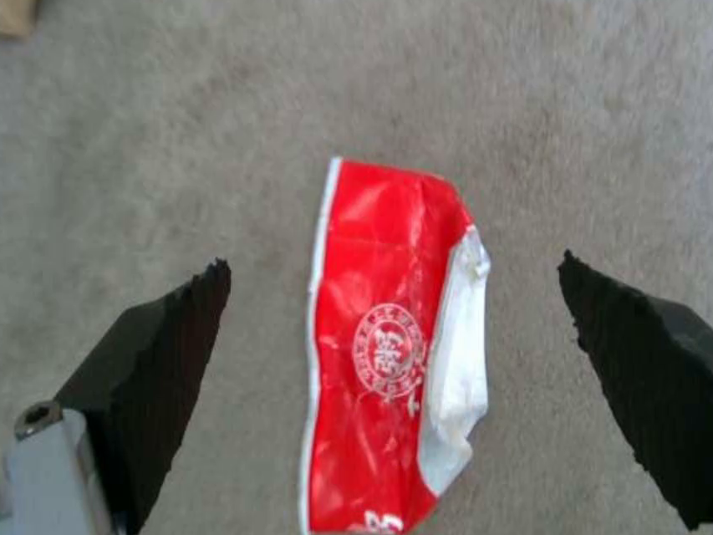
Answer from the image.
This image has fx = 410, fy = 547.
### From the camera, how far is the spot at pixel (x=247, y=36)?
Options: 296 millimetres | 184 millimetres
296 millimetres

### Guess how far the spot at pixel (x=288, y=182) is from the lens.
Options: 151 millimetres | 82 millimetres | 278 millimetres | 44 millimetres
278 millimetres

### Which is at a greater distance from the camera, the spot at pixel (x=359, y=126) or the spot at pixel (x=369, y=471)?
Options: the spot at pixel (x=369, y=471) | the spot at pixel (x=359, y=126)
the spot at pixel (x=359, y=126)

